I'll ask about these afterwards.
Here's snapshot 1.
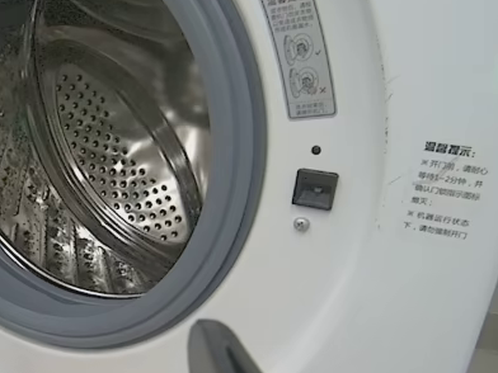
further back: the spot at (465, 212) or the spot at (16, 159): the spot at (16, 159)
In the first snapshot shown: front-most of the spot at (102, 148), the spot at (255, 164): the spot at (255, 164)
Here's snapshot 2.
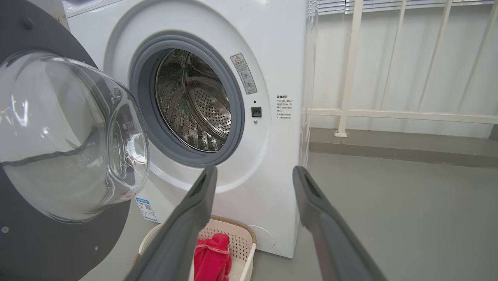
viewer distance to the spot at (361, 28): 108.5 centimetres
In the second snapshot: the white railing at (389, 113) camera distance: 113.2 centimetres
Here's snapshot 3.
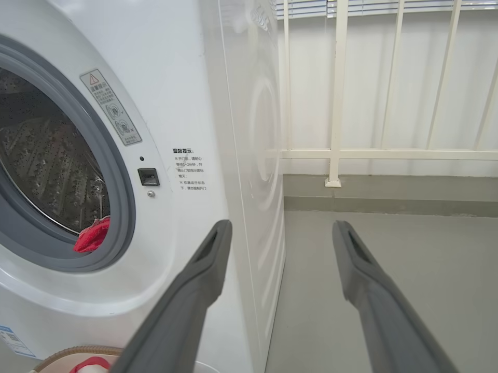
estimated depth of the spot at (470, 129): 103.9 centimetres
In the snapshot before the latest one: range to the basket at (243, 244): 56.6 centimetres
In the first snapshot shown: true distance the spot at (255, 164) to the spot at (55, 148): 50.7 centimetres
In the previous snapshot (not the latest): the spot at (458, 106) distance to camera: 101.9 centimetres
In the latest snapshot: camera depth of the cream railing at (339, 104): 105.4 centimetres
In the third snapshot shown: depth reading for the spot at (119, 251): 38.0 centimetres
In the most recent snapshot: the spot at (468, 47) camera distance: 95.4 centimetres
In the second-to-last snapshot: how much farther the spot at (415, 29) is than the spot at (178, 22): 60.4 centimetres
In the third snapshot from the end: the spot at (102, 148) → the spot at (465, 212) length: 54.4 centimetres
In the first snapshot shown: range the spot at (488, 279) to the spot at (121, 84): 54.3 centimetres
